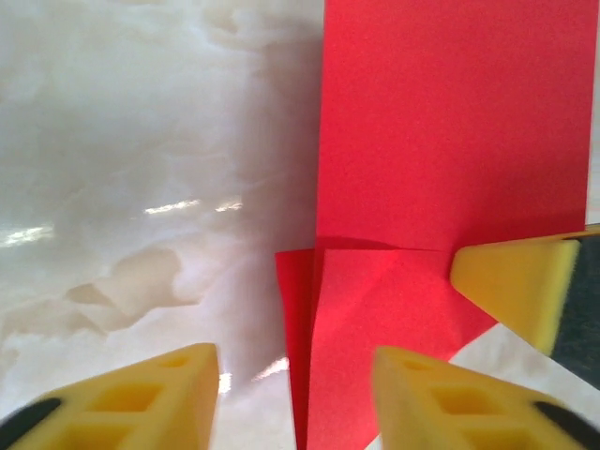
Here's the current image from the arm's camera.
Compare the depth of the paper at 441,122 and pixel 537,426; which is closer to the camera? Pixel 537,426
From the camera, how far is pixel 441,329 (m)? 0.141m
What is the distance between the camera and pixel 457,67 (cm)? 13.4cm
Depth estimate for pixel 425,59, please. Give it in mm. 132mm
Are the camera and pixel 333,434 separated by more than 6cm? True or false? True
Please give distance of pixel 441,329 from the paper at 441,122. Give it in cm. 7.8cm
